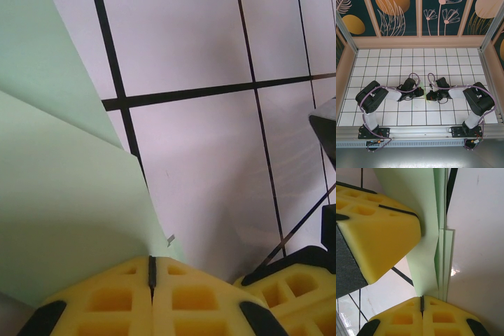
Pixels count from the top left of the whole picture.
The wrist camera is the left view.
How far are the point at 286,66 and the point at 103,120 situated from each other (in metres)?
0.16

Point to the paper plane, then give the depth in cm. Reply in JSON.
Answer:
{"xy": [17, 176], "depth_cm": 6.9}

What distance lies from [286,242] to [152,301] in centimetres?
14.7

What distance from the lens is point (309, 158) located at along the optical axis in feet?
0.74

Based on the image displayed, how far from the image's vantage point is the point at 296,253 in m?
0.13

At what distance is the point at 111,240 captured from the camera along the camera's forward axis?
0.09 meters

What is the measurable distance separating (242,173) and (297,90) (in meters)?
0.10

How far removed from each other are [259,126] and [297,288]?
0.295ft

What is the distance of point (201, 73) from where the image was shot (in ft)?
0.43

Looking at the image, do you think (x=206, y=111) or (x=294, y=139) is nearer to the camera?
(x=206, y=111)

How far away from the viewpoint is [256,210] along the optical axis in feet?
0.52

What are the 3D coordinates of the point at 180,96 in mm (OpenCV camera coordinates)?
(5, -31, 119)

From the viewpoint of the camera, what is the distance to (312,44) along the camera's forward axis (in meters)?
0.25

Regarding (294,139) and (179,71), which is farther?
(294,139)

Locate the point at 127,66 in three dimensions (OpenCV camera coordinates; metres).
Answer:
(-0.015, -0.037, 0.099)

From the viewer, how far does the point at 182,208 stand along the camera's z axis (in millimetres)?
116

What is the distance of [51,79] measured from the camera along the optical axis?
0.258 feet

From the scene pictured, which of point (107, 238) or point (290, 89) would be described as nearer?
point (107, 238)
